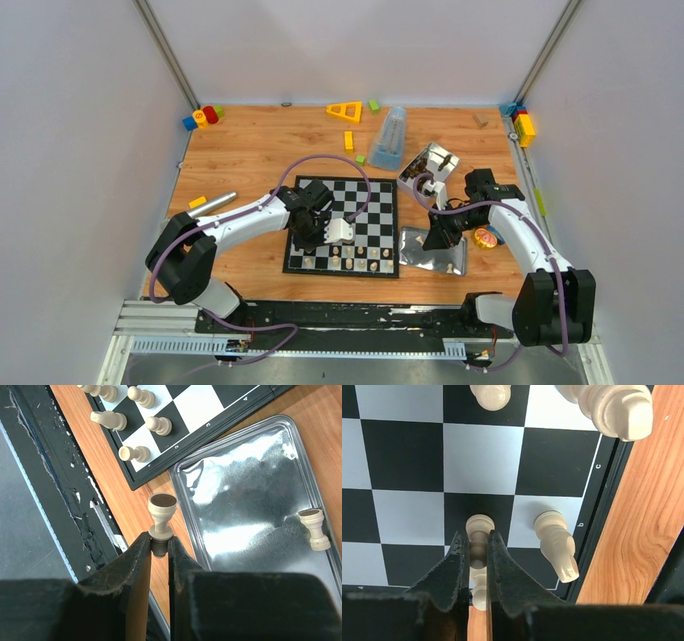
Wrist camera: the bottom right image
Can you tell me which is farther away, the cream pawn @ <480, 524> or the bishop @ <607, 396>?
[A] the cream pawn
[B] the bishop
[A]
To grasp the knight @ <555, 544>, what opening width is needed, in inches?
0.6 in
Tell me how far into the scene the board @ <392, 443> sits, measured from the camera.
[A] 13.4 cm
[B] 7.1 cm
[A]
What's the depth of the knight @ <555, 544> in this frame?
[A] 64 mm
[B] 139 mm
[B]
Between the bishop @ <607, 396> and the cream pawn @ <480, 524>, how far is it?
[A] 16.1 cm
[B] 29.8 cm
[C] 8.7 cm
[C]
